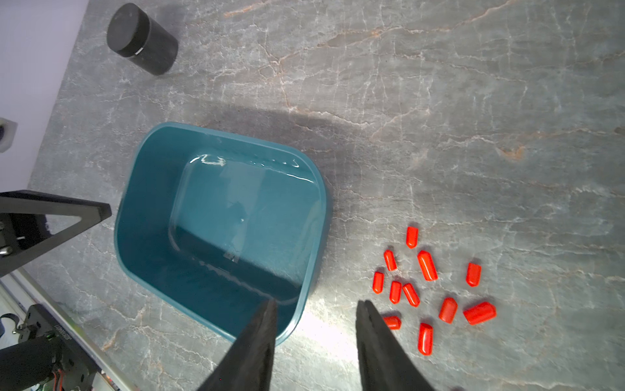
1. Would you say pixel column 66, row 40 or pixel column 280, row 275 is farther from the camera?
Pixel column 66, row 40
2. distance from camera to pixel column 299, row 95?
Approximately 26.9 centimetres
3. Taking depth into account, what's the distance between pixel column 431, row 139 and pixel column 66, row 40?
Approximately 71.9 centimetres
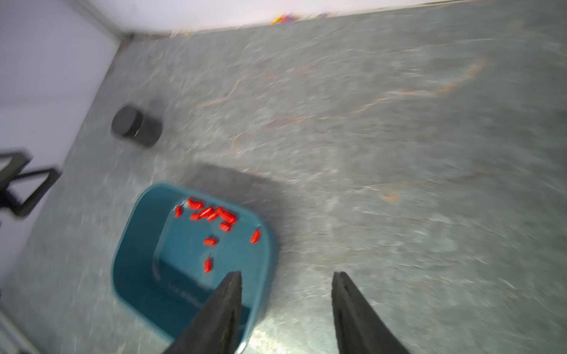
4. distance from camera to pixel column 402, row 337?
Approximately 22.3 centimetres
5. Taking depth into account, what's the distance between pixel column 133, row 200 and pixel column 327, row 299?
Approximately 41.5 centimetres
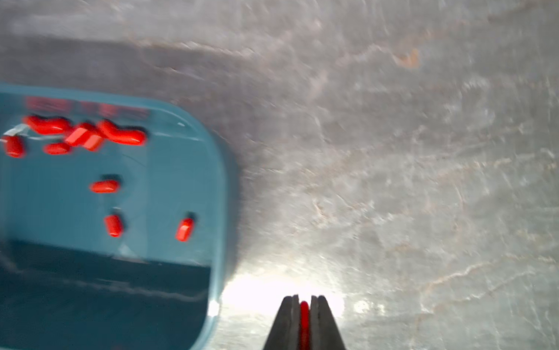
6. distance from camera to pixel column 472, row 251?
Approximately 19.7 centimetres
7. Taking depth into account, what's the distance between pixel column 541, row 180 and pixel column 472, row 251?
Approximately 7.9 centimetres
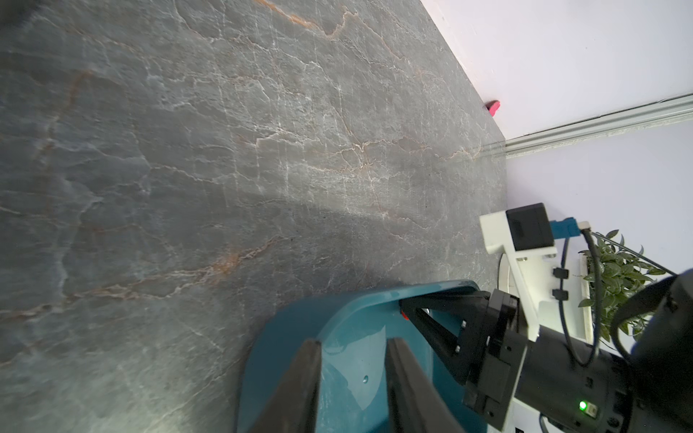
8. distance from camera to pixel column 121, row 413?
Approximately 10.7 centimetres
9. Taking depth into account, what's the distance between pixel column 87, row 54 and pixel column 431, row 55?
Approximately 38.2 centimetres
